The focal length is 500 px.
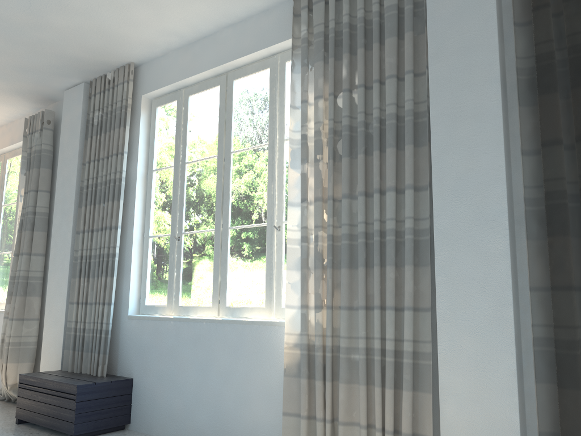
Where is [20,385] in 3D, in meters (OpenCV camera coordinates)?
(-2.30, 1.37, 4.30)

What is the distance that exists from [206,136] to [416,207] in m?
2.06

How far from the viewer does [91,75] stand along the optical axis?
4950 millimetres

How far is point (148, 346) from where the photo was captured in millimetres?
4119

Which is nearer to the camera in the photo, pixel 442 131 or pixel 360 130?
pixel 442 131

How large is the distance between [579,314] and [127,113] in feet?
12.7

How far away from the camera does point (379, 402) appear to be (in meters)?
2.70

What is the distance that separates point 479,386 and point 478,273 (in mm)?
541

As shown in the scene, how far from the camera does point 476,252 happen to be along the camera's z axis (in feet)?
8.23

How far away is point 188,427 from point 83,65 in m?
3.39

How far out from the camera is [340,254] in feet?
10.1

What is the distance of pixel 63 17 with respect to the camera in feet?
13.0

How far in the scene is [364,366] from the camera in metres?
2.80

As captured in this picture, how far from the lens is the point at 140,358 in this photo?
164 inches

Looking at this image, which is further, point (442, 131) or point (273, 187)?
point (273, 187)

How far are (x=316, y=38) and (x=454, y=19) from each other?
0.95 meters

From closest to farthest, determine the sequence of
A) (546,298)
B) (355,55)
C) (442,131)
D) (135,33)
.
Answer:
(546,298)
(442,131)
(355,55)
(135,33)

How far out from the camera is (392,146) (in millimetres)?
2890

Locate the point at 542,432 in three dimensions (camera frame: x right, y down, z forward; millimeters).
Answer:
(1154, 951, 2303)

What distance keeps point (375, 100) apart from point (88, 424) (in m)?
3.16

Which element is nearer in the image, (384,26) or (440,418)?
(440,418)

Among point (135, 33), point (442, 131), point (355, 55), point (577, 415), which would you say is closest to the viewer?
point (577, 415)

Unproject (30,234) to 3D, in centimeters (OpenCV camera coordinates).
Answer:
(-268, 11, 519)
